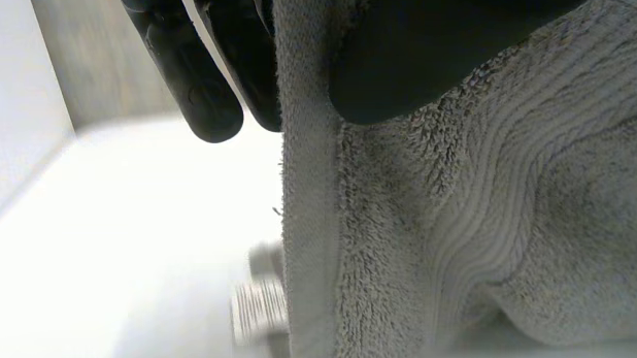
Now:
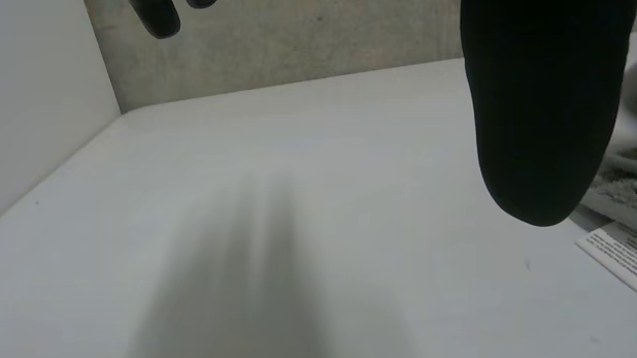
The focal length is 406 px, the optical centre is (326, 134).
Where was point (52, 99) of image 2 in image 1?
[11, 129]
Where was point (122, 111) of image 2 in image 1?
[74, 126]
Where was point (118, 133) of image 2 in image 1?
[75, 157]
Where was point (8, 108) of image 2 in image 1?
out of view
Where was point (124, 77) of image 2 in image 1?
[78, 97]
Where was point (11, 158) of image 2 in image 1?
out of view
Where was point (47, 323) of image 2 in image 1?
out of view
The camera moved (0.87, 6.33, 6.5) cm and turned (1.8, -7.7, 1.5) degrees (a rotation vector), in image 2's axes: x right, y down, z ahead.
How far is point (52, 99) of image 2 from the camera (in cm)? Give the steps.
Same point in image 1: (11, 129)
Lens distortion: small
With the camera's turn undone = (11, 129) rotated by (-1.8, 7.7, -1.5) degrees = (91, 149)
Disparity in y = 149 - 99 = 50 px
Pixels from centre = 149 - 134 = 15 px
Depth = (focal length * move down - pixels from centre * move ahead) / disparity = (406 * 6.33 - 15 * 6.5) / 50 = (2569.98 - 97.5) / 50 = 2472.48 / 50 = 49.4 cm
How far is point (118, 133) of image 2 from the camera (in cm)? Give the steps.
Same point in image 1: (75, 157)
Lens distortion: small
With the camera's turn undone = (75, 157) rotated by (-1.8, 7.7, -1.5) degrees = (145, 173)
Disparity in y = 173 - 133 = 40 px
Pixels from centre = 173 - 134 = 39 px
Depth = (focal length * move down - pixels from centre * move ahead) / disparity = (406 * 6.33 - 39 * 6.5) / 40 = (2569.98 - 253.5) / 40 = 2316.48 / 40 = 57.9 cm
